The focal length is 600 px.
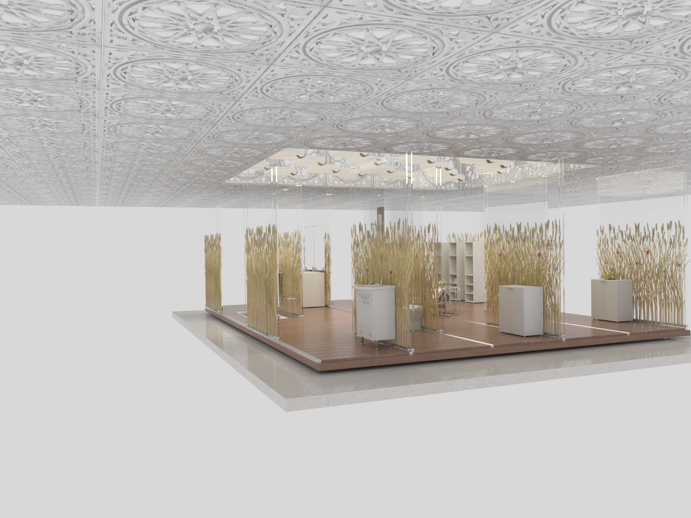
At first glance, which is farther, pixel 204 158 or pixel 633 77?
pixel 204 158

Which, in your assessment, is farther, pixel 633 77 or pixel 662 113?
pixel 662 113

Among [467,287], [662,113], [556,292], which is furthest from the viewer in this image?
[467,287]

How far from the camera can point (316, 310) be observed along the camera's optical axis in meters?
13.1

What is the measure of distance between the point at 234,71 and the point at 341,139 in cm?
324

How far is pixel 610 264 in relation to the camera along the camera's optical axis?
10.9m

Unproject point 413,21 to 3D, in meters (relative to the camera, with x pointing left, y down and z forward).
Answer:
(-0.44, -1.54, 3.87)

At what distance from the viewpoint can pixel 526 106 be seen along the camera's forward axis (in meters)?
6.28

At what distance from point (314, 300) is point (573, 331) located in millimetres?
6190

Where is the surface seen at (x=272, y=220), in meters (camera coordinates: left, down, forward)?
(1.07, -0.56, 8.82)

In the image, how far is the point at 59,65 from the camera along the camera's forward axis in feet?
15.4

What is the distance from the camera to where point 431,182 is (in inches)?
371

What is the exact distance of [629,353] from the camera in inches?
325

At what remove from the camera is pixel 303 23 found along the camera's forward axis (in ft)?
12.7

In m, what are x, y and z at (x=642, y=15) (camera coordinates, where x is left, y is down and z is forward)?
(-1.91, -1.56, 3.85)

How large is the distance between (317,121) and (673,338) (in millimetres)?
6773

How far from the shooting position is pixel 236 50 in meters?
4.38

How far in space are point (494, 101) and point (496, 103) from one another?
0.10 metres

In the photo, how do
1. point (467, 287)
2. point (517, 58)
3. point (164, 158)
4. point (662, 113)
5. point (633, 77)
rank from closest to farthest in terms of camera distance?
point (517, 58) < point (633, 77) < point (662, 113) < point (164, 158) < point (467, 287)

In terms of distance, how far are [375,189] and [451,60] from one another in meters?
3.82

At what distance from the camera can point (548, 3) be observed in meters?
3.61

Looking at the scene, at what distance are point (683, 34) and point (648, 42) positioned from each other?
231mm

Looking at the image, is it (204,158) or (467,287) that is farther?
(467,287)
